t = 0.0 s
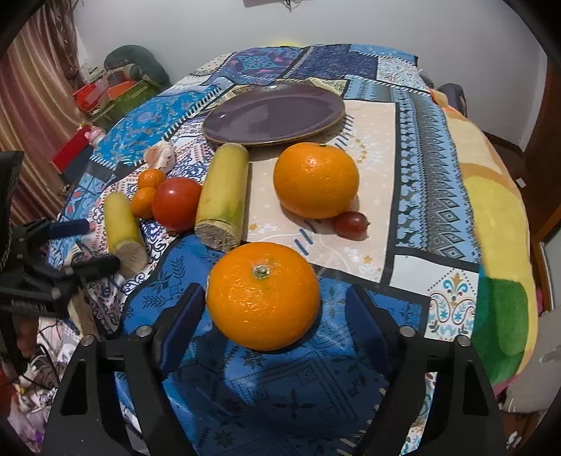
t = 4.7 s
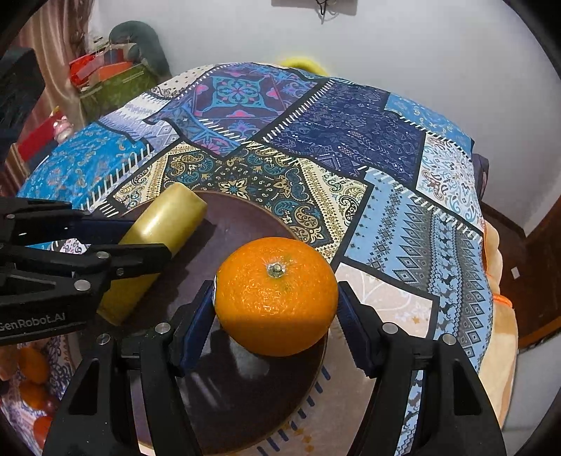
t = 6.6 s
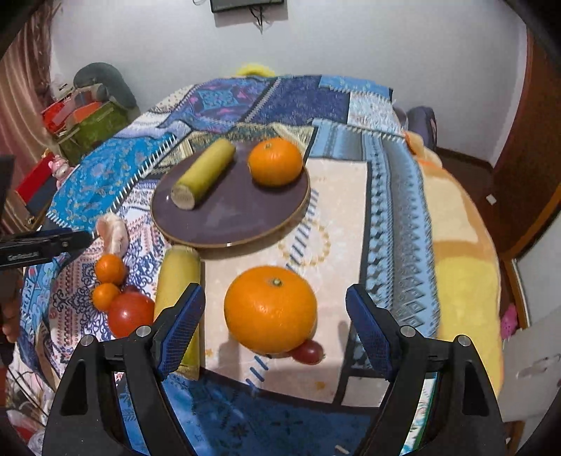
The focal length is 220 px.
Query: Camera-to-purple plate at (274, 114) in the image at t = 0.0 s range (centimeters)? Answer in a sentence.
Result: The distance between the lens and the purple plate at (274, 114) in the image at t = 0.0 s is 27 centimeters.
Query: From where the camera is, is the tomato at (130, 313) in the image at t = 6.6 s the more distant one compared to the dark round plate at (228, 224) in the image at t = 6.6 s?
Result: no
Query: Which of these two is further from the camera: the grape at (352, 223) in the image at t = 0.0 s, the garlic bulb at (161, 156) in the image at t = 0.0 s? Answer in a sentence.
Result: Comparing the garlic bulb at (161, 156) in the image at t = 0.0 s and the grape at (352, 223) in the image at t = 0.0 s, the more distant object is the garlic bulb.
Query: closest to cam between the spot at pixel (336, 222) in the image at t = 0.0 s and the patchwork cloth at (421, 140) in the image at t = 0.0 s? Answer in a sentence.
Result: Comparing the spot at pixel (336, 222) in the image at t = 0.0 s with the patchwork cloth at (421, 140) in the image at t = 0.0 s, the nearer to the camera is the spot at pixel (336, 222) in the image at t = 0.0 s.
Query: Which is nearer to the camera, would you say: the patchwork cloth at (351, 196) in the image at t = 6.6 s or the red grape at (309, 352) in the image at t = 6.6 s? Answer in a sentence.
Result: Between the patchwork cloth at (351, 196) in the image at t = 6.6 s and the red grape at (309, 352) in the image at t = 6.6 s, the one closer to the camera is the red grape.
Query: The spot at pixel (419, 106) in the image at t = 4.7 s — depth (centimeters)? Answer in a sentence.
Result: The z-distance from the camera to the spot at pixel (419, 106) in the image at t = 4.7 s is 29 centimeters.
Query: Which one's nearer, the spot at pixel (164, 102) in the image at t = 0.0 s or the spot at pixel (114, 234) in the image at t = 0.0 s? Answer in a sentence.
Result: Between the spot at pixel (164, 102) in the image at t = 0.0 s and the spot at pixel (114, 234) in the image at t = 0.0 s, the one closer to the camera is the spot at pixel (114, 234) in the image at t = 0.0 s.
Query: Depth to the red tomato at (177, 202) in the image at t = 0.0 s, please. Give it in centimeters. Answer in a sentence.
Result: Looking through the camera, the red tomato at (177, 202) in the image at t = 0.0 s is about 16 centimeters away.
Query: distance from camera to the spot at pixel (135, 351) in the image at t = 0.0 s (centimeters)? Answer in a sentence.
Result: The estimated depth of the spot at pixel (135, 351) in the image at t = 0.0 s from the camera is 6 centimeters.
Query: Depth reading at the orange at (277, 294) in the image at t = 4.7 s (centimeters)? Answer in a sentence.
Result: The depth of the orange at (277, 294) in the image at t = 4.7 s is 9 centimeters.
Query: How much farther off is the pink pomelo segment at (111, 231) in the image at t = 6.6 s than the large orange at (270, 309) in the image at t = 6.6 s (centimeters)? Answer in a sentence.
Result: The front-to-back separation from the large orange at (270, 309) in the image at t = 6.6 s back to the pink pomelo segment at (111, 231) in the image at t = 6.6 s is 9 centimeters.
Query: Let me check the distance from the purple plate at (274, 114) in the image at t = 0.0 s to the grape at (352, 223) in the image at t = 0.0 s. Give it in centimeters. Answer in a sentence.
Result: The Euclidean distance from the purple plate at (274, 114) in the image at t = 0.0 s to the grape at (352, 223) in the image at t = 0.0 s measures 21 centimeters.
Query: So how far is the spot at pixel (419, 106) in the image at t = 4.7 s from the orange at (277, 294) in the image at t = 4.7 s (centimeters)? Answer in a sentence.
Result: As the crow flies, the spot at pixel (419, 106) in the image at t = 4.7 s to the orange at (277, 294) in the image at t = 4.7 s is 43 centimeters.
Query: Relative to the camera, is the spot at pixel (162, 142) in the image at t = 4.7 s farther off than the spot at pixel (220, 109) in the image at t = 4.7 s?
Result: no
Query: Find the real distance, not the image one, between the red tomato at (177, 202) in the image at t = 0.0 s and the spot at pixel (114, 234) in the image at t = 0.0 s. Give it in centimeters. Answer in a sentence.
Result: The Euclidean distance from the red tomato at (177, 202) in the image at t = 0.0 s to the spot at pixel (114, 234) in the image at t = 0.0 s measures 7 centimeters.
